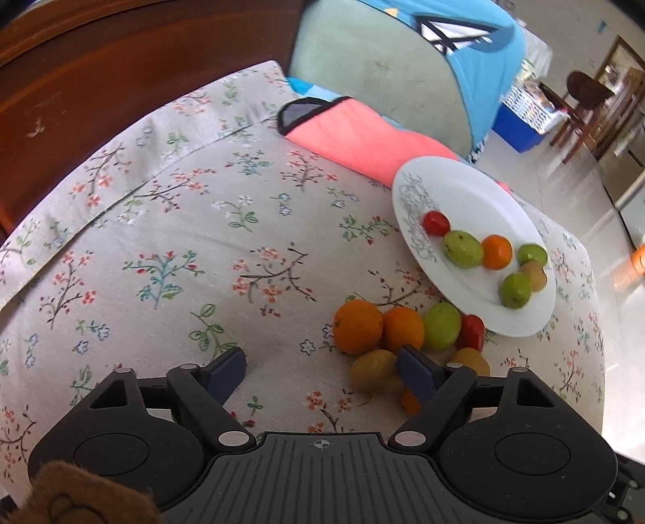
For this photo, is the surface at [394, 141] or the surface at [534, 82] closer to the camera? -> surface at [394, 141]
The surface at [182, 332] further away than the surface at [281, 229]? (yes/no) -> No
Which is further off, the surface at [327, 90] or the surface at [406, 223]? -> surface at [327, 90]
